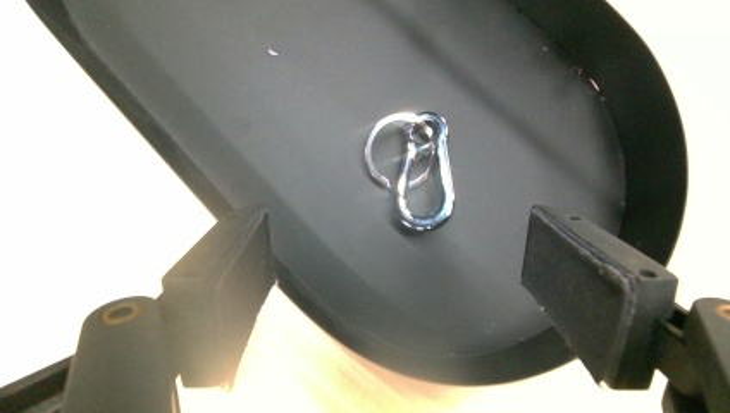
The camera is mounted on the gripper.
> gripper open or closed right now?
The gripper is open, with a wide gap between its two jaws.
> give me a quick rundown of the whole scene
A shiny silver carabiner with a ring attached lies in a black tray with rounded ends. Two black gripper jaws come in from the lower left and lower right, with nothing held between them. The area outside the tray is very bright, with a warm tan patch near the bottom.
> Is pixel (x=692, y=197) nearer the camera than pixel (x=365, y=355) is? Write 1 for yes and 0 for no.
0
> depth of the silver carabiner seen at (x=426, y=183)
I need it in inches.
The depth is 6.1 inches.
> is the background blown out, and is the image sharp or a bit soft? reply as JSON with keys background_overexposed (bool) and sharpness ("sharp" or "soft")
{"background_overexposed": true, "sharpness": "soft"}
